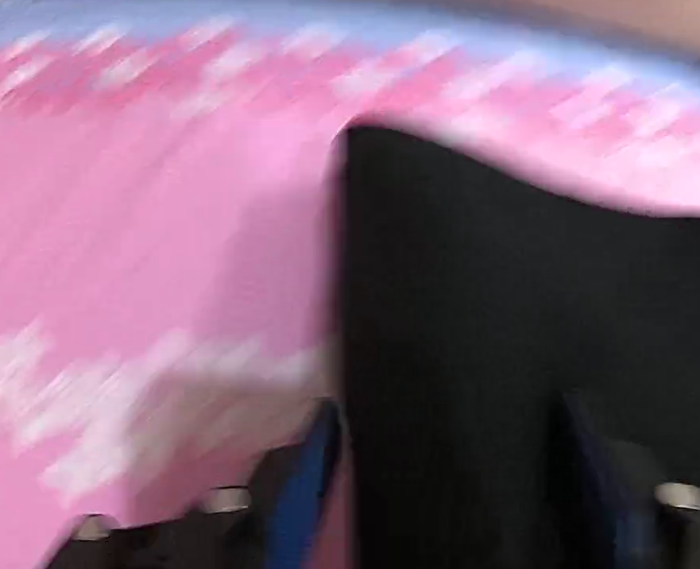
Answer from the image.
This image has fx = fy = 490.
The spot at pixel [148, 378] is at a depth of 19.8cm.
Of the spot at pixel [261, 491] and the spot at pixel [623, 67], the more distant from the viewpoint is the spot at pixel [623, 67].
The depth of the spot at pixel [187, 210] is 25.6cm.
